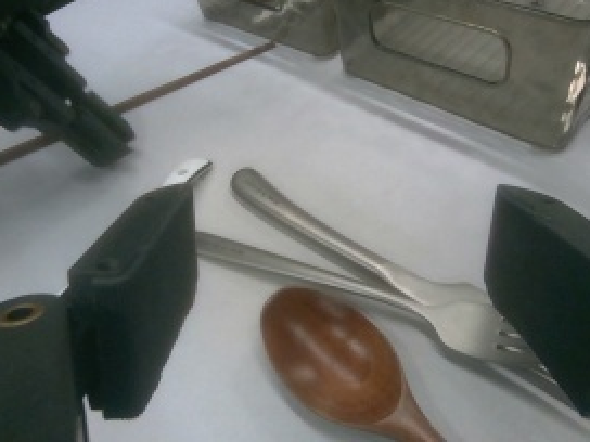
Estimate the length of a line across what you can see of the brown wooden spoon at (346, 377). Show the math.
Actual size ≈ 3.7 cm
Edge pixels: (314, 410), (384, 340)
Apparent size = √((384 - 314)² + (410 - 340)²) = 99 px
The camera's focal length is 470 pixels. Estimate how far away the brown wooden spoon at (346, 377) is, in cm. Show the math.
Distance from the camera = focal length · actual size / apparent size = 470 · 3.7 / 99 = 17.6 cm
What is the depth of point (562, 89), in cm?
21.7
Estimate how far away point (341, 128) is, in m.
0.289
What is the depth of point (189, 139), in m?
0.309
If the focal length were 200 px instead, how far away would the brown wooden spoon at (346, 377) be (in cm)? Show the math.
Distance from the camera = focal length · actual size / apparent size = 200 · 3.7 / 99 = 7.5 cm
